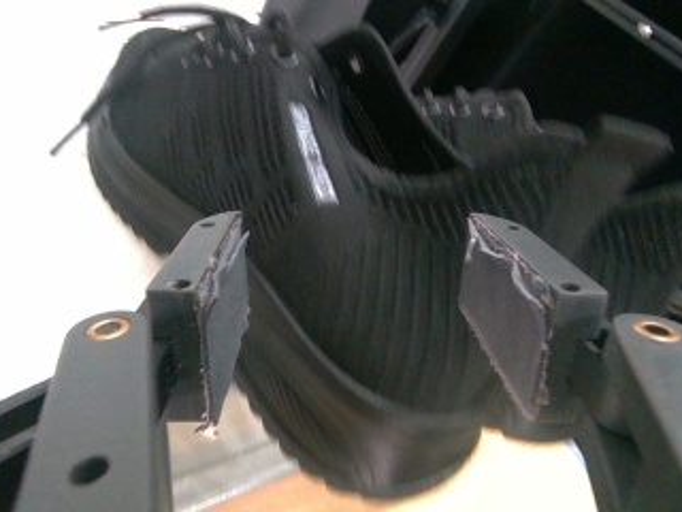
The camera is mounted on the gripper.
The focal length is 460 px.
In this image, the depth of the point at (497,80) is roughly 118 centimeters.
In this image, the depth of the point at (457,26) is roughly 114 centimeters.
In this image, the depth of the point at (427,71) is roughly 118 centimeters.
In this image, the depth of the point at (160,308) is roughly 8 centimeters.
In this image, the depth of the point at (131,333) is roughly 7 centimeters.
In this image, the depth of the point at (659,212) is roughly 19 centimeters.
